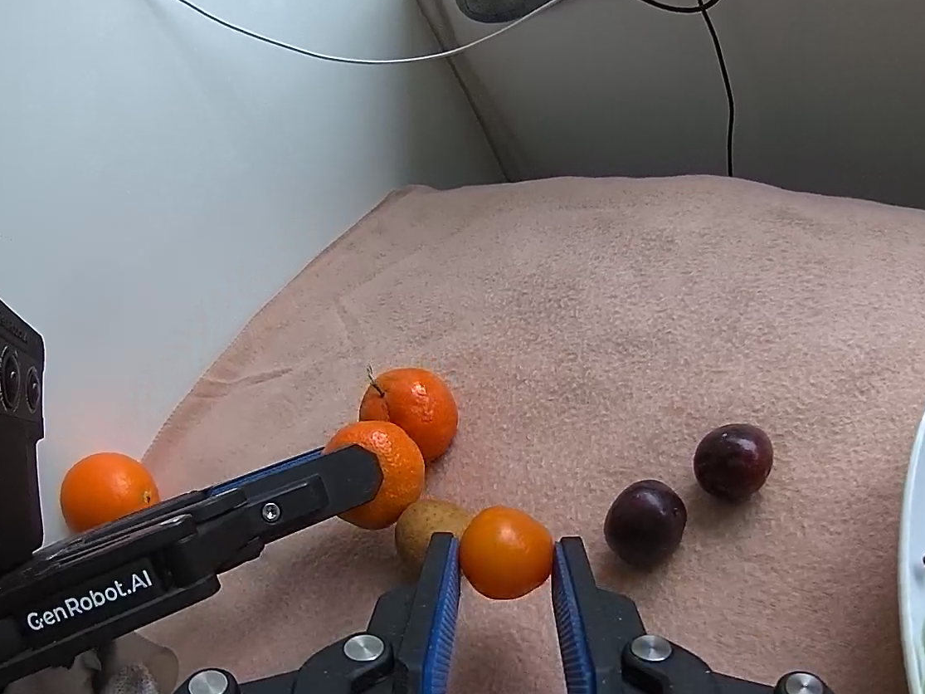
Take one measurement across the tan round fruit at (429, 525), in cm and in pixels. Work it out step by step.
Actual size ≈ 2.4 cm
Endpoints: (399, 553), (454, 504)
Size in the image = √((454 − 399)² + (553 − 504)²) = 74 px
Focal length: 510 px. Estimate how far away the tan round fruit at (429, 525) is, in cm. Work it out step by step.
Depth = focal length × actual size / size in the image = 510 × 2.4 / 74 = 16.5 cm
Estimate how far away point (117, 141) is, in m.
0.233
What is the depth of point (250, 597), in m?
0.194
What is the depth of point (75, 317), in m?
0.248
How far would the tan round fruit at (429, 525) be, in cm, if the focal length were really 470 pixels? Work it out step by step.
Depth = focal length × actual size / size in the image = 470 × 2.4 / 74 = 15.2 cm
